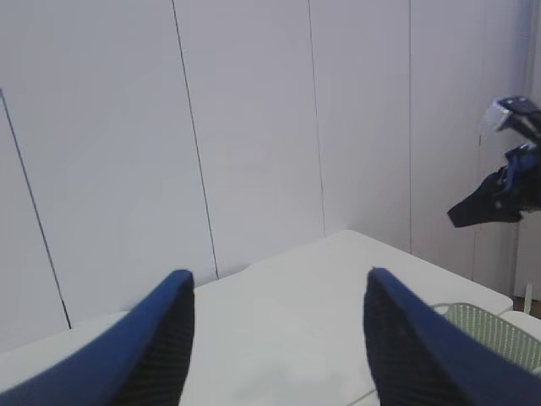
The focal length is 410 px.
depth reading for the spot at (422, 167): 1.5 m
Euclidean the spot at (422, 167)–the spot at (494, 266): 0.8 m
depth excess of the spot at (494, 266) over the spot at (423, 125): 0.5 m
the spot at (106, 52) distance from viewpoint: 0.9 m
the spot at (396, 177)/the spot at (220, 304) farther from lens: the spot at (396, 177)
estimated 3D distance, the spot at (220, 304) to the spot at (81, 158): 0.5 m
